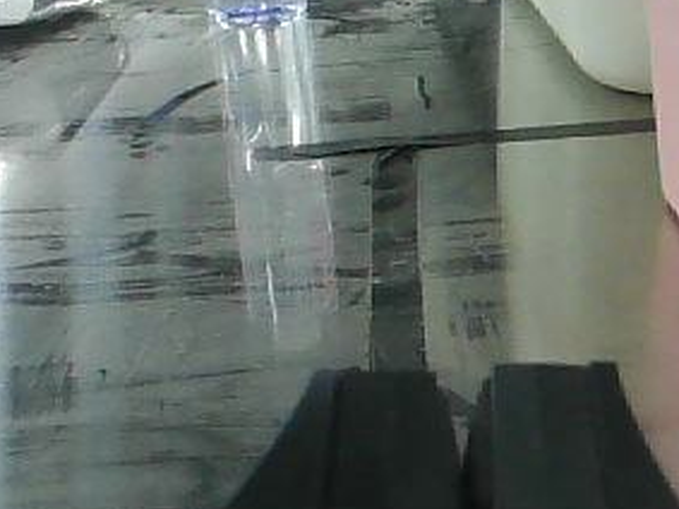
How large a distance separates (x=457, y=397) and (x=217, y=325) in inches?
3.26

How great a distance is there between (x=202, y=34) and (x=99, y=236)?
27.3cm

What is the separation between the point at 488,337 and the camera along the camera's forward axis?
1.085 ft

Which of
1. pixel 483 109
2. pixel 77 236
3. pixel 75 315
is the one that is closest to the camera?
pixel 75 315

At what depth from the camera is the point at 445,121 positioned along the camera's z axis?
504 mm

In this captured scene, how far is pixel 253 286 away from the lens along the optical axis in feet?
1.222

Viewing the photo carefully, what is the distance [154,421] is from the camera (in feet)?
1.006

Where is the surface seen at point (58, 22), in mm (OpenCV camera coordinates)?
(-162, -135, 704)

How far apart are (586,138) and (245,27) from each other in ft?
0.879

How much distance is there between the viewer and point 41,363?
0.338m

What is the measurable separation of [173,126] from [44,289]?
0.520 feet

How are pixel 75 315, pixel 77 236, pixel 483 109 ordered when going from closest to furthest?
pixel 75 315 → pixel 77 236 → pixel 483 109

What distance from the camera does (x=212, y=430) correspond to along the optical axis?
0.300 metres

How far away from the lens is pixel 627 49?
0.494 m

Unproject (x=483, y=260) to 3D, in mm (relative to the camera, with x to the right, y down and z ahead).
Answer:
(45, 2, 376)

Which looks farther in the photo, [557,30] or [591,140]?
[557,30]

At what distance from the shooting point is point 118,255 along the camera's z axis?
401 millimetres

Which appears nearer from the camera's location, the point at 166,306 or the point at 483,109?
the point at 166,306

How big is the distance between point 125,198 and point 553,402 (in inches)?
14.21

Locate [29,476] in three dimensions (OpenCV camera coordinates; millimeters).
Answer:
(-70, 50, 289)

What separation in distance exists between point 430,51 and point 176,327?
29.6 centimetres

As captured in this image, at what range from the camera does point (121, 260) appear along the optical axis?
0.397 metres
